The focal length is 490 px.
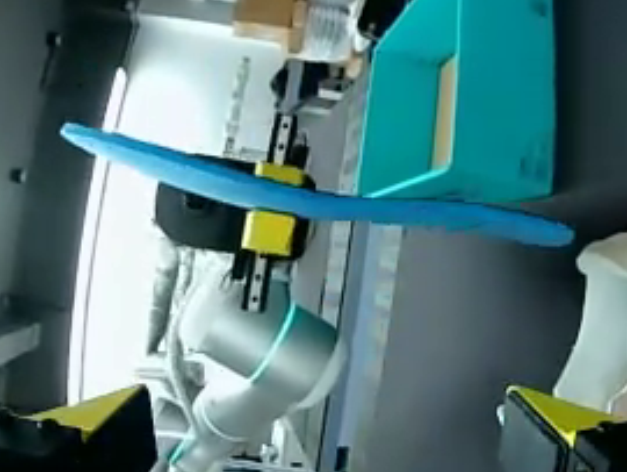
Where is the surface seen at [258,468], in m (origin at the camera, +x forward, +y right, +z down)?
(2.149, -0.267, 1.115)

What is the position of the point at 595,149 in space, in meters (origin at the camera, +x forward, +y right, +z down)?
(0.444, 0.294, -0.088)

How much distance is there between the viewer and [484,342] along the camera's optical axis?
616 millimetres

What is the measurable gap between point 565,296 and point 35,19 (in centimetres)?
498.2

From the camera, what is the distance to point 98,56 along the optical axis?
4.60 m

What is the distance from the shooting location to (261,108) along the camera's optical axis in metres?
4.70

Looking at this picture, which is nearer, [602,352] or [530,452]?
[530,452]

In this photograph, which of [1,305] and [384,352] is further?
[1,305]

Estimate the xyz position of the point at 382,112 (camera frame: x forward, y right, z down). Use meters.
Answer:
(0.846, 0.122, -0.219)

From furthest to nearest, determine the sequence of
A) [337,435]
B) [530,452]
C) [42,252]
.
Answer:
[42,252], [337,435], [530,452]

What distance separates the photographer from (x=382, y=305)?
1.04 m

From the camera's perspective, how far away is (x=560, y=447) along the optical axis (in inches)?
3.09

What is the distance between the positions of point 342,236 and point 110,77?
4170 millimetres

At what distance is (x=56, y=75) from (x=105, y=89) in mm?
614

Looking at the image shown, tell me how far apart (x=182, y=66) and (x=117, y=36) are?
854 mm

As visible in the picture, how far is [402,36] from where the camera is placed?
0.77m

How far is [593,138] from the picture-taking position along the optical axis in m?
0.45

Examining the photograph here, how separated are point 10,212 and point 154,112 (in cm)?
182.2

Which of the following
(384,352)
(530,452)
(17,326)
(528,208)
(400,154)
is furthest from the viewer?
(17,326)

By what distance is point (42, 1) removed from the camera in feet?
12.64

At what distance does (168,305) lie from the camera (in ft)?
5.63

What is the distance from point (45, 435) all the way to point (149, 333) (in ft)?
5.49

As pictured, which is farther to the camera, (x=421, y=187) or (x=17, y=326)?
(x=17, y=326)
